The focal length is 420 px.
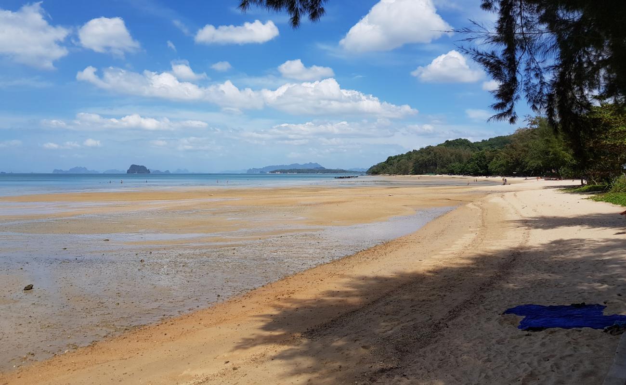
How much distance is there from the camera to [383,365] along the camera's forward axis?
15.3ft

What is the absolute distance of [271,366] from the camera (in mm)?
4957

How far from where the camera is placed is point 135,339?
20.7 feet

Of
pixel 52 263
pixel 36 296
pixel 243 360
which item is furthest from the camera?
pixel 52 263

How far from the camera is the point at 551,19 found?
6.14 meters

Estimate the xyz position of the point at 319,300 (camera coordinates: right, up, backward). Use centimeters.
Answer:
(13, -202, -786)

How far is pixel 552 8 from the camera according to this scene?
5898 millimetres

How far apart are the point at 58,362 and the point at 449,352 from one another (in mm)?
5005

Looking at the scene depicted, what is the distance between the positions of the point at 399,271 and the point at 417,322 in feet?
12.5

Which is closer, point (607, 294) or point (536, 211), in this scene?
point (607, 294)

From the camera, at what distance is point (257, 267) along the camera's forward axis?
11.0 m

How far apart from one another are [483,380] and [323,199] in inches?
1268

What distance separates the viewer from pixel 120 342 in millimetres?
6188

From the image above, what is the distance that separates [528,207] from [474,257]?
14.4m

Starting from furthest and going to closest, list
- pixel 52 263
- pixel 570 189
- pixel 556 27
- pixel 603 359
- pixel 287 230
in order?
1. pixel 570 189
2. pixel 287 230
3. pixel 52 263
4. pixel 556 27
5. pixel 603 359

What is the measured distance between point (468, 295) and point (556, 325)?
2.18 m

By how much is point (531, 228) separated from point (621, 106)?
9.61 meters

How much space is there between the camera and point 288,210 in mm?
26859

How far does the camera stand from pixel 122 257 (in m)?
12.3

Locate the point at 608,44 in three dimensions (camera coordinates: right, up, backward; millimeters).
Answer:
(3830, 1917, -5449)

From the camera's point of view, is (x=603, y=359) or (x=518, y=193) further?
(x=518, y=193)

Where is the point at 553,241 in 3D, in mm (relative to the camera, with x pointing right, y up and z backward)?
(6709, -1363, -11742)

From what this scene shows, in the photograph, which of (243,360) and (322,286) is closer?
(243,360)
